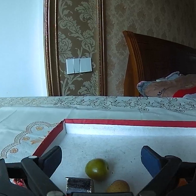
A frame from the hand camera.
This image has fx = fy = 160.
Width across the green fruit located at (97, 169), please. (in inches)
1.3 inches wide.

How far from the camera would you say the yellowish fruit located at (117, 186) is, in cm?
Close to 16.6 centimetres.

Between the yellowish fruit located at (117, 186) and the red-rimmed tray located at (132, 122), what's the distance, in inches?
Looks like 7.0 inches.

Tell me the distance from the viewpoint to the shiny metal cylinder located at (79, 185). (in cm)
It's roughly 16.9 centimetres from the lens.

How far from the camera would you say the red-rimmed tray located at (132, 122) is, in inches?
Estimated at 12.8 inches.

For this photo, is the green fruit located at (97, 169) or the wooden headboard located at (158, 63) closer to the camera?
the green fruit

